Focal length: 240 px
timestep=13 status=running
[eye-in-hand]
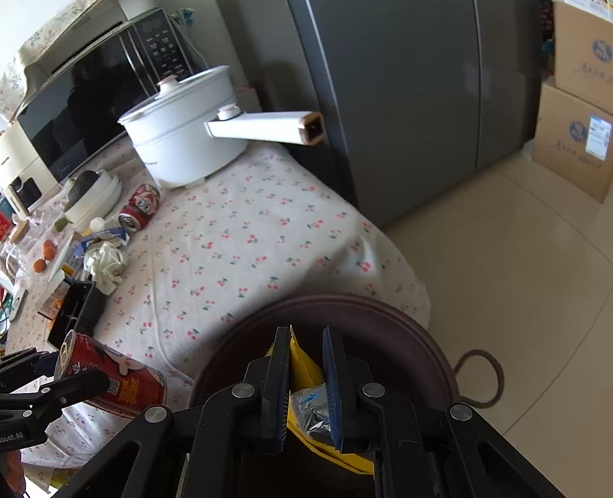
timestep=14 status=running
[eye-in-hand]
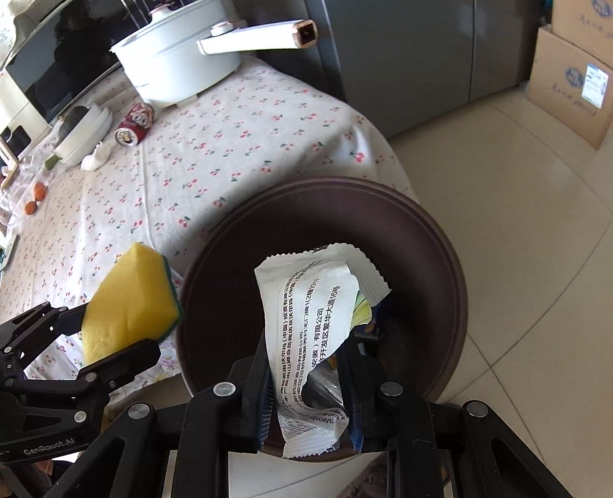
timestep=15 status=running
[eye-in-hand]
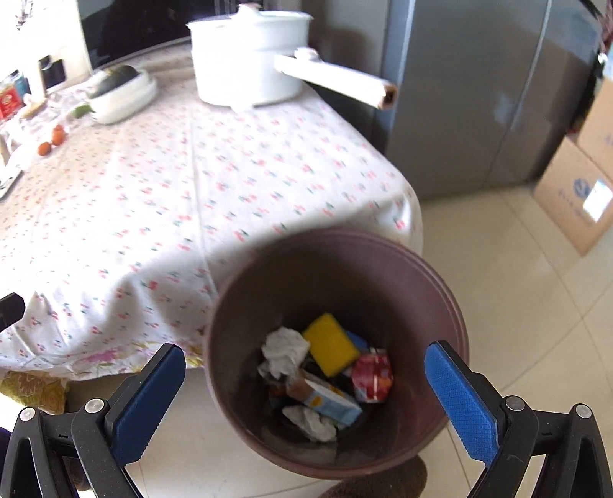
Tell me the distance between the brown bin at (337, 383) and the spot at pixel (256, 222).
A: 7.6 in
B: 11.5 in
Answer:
B
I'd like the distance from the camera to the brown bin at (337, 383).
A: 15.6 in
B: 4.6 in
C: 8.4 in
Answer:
A
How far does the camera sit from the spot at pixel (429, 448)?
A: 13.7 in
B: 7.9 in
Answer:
A
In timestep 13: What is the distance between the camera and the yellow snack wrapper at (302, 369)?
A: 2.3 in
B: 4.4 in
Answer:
B
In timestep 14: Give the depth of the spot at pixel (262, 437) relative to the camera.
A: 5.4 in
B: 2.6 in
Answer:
B
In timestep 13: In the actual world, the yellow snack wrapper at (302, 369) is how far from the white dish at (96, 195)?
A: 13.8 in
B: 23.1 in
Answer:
B
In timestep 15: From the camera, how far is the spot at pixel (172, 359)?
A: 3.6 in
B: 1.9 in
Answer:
A
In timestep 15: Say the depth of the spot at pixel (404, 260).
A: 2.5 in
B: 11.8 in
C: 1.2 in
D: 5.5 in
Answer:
B
